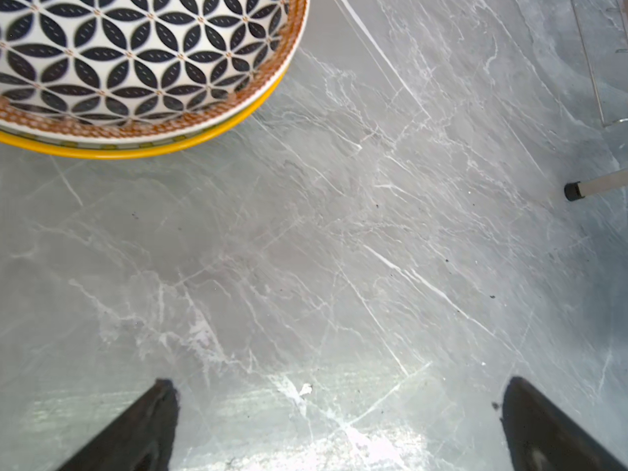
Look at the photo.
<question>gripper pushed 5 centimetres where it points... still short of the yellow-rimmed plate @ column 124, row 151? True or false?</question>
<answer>True</answer>
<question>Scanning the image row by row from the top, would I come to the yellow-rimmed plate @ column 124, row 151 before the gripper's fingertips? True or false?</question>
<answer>True.</answer>
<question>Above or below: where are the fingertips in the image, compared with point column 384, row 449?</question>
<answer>In the image, the fingertips are above point column 384, row 449.</answer>
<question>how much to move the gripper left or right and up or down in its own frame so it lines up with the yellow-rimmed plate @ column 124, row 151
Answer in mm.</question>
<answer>It's 103 millimetres to the left and 39 millimetres up in the gripper's frame.</answer>
